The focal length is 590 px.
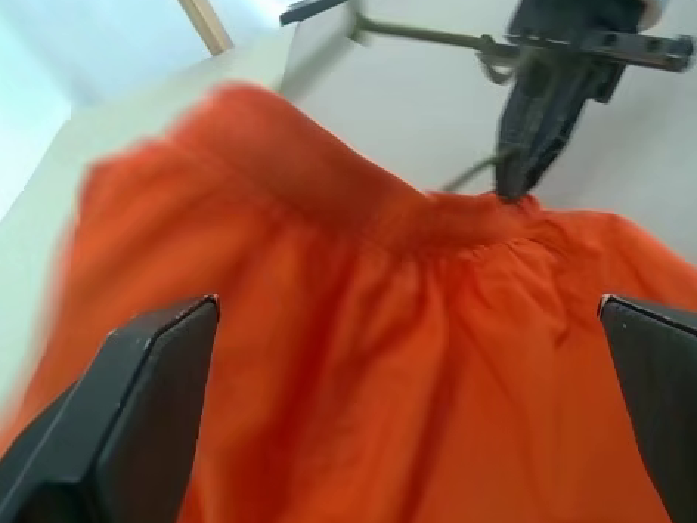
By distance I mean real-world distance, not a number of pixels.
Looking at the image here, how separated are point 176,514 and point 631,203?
33.0 centimetres

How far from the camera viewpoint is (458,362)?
0.296 meters

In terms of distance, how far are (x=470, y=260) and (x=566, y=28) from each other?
0.127m

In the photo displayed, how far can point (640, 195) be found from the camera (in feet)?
1.128

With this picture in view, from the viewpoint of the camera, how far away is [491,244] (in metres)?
0.337

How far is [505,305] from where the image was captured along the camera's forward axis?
30.6 centimetres

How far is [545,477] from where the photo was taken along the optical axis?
0.249 metres

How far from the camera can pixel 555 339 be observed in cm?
28.4

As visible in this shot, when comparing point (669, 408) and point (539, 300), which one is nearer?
point (669, 408)

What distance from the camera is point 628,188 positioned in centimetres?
35.1

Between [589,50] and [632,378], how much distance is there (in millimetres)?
220

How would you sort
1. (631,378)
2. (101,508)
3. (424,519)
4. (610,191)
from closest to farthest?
(101,508), (631,378), (424,519), (610,191)

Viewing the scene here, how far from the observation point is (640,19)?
27.2cm

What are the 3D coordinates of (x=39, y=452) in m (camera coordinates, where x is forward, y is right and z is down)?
(0.062, -0.033, 0.020)

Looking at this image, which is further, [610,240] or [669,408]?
[610,240]

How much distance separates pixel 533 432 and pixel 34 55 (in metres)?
0.951

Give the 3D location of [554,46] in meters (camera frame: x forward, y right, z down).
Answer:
(0.280, 0.097, -0.102)

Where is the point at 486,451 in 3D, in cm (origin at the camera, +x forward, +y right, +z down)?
(26.7, 6.4, 8.8)

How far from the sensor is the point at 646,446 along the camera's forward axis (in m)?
0.089

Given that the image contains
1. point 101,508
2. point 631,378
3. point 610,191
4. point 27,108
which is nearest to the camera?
point 101,508

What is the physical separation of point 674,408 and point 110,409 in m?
0.075

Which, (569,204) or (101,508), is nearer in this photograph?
(101,508)

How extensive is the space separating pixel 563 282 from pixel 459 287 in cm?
5.4
